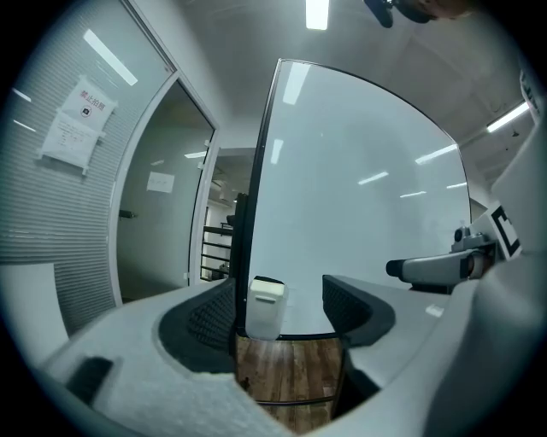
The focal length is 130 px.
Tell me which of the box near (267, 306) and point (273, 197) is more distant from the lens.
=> Point (273, 197).
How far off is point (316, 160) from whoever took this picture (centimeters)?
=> About 27.0 cm.
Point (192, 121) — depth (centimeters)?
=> About 108.5 cm.
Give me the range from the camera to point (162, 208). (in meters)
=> About 1.012 m.
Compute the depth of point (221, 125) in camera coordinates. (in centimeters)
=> About 148.0 cm.
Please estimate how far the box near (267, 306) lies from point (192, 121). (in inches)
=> About 69.1 in.
